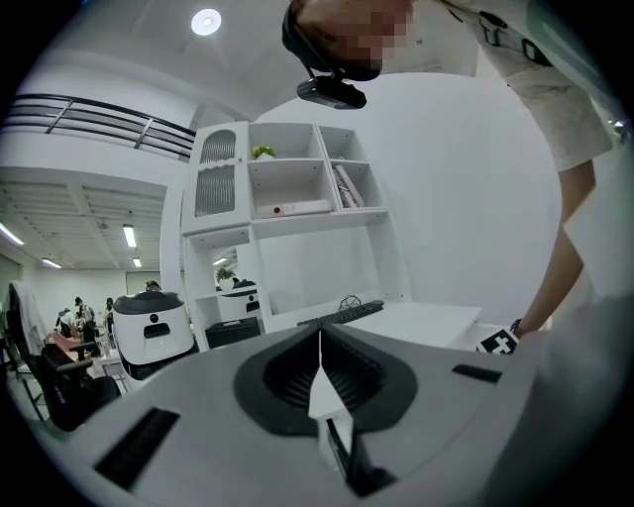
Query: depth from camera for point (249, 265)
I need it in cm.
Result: ~184.4 cm
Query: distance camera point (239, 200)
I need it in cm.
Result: ~57.2 cm
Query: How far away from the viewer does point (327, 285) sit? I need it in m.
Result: ~1.262 m
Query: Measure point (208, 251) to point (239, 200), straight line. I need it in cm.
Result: ~34.4 cm
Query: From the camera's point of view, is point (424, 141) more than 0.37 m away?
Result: yes
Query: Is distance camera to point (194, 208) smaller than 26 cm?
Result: no
